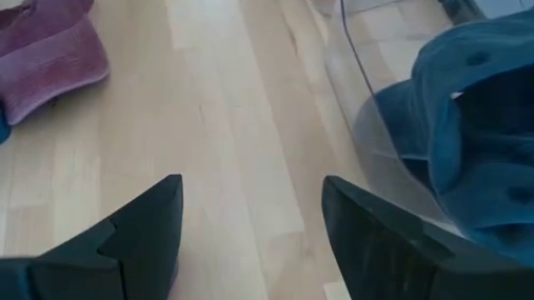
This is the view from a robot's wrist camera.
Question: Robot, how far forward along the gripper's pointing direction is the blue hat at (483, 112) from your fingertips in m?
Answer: 0.116 m

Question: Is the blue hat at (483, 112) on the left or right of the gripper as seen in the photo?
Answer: Right

